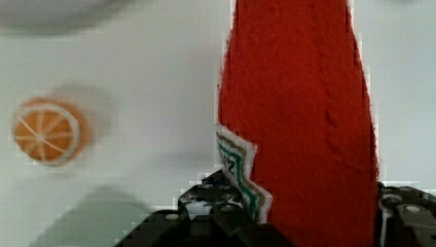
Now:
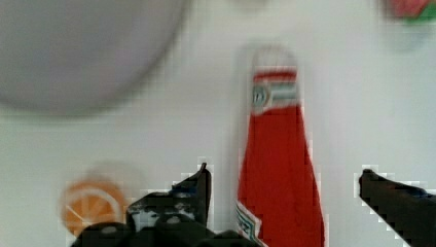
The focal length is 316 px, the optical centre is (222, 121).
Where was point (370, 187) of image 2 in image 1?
moved
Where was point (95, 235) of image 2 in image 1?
on the gripper
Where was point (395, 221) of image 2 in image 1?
on the gripper
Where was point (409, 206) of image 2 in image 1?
on the gripper
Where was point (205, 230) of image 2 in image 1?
on the gripper
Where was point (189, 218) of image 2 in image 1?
on the gripper
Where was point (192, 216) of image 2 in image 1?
on the gripper
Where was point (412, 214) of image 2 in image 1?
on the gripper
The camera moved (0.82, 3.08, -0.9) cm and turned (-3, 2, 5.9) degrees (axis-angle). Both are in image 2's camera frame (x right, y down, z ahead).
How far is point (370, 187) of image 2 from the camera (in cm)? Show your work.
Match in image 1: it moved, so can't triangulate
Depth: about 15.4 cm
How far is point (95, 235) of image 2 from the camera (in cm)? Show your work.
Match in image 1: it moves with the camera, so can't triangulate
Depth: about 9.4 cm
